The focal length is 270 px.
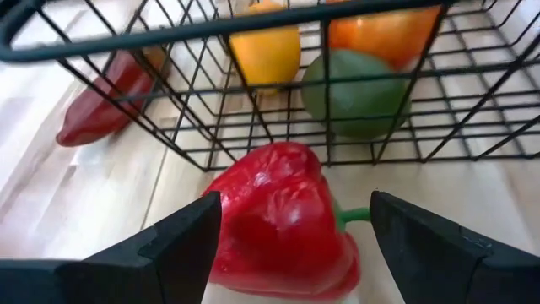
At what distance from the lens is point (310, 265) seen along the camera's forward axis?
0.095 meters

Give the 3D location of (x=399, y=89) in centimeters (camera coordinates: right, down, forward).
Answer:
(7.2, -3.7, 15.4)

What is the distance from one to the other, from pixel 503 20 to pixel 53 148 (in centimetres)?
40.0

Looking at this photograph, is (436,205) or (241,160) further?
(436,205)

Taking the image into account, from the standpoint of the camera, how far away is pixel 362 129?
0.523 ft

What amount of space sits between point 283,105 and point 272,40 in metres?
0.051

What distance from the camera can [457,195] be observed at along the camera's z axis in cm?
15.6

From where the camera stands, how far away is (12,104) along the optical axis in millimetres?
290

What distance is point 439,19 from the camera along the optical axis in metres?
0.068

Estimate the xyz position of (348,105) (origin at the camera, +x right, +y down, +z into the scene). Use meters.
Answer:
(0.043, -0.027, 0.155)

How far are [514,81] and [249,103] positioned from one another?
0.194 m

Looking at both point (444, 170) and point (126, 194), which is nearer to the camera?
point (444, 170)

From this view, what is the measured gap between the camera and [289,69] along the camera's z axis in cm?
19.4

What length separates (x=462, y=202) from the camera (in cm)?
15.3

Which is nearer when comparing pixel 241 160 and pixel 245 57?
pixel 241 160

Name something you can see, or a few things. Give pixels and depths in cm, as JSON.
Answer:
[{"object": "red pepper", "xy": [283, 224], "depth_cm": 9.8}]

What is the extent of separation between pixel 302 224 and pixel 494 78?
19.8 cm

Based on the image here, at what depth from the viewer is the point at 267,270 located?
0.099 meters
